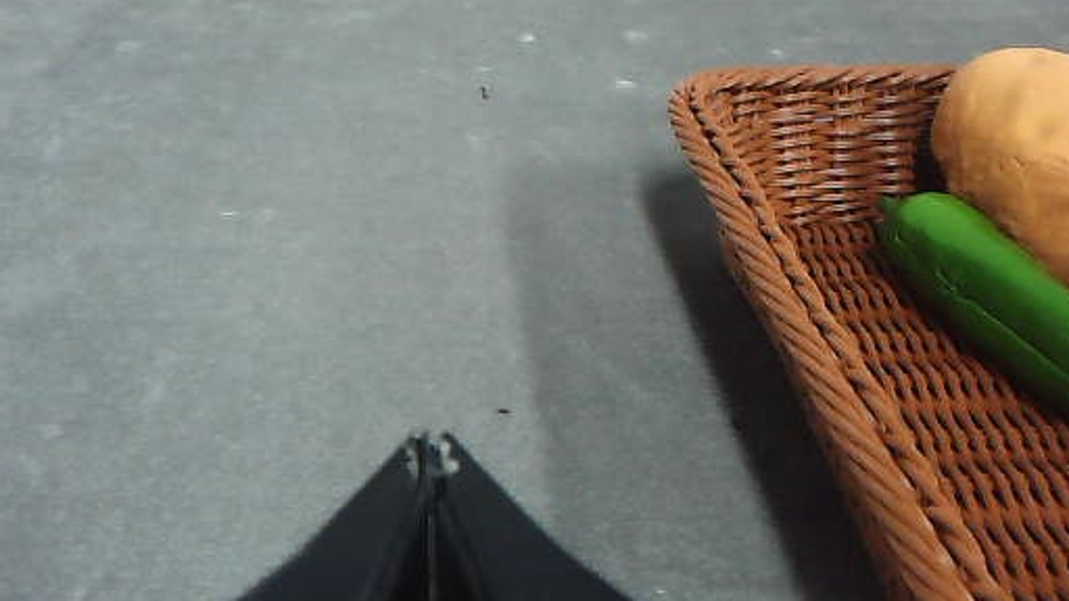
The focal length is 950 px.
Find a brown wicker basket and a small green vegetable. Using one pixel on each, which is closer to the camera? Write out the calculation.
Brown wicker basket: pixel (961, 472), depth ≈ 26.6 cm
Small green vegetable: pixel (992, 293), depth ≈ 29.8 cm
Depths: 26.6 < 29.8
Answer: brown wicker basket
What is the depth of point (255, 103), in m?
0.492
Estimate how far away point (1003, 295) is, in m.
0.295
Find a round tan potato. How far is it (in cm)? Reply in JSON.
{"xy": [1007, 138], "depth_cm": 31.8}
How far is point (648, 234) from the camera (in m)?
0.388
